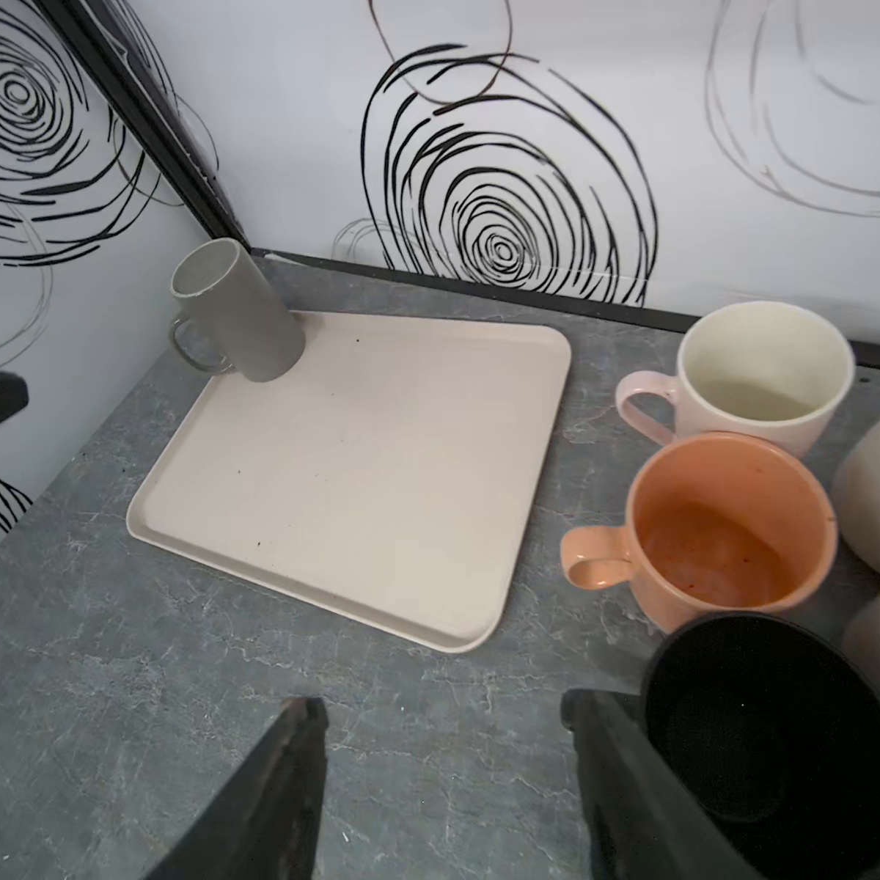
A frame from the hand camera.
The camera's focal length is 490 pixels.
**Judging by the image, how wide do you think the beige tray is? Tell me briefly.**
Close to 10.6 inches.

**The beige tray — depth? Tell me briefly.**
Maybe 16.9 inches.

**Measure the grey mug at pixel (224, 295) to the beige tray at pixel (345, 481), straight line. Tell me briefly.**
About 7.6 inches, straight-line.

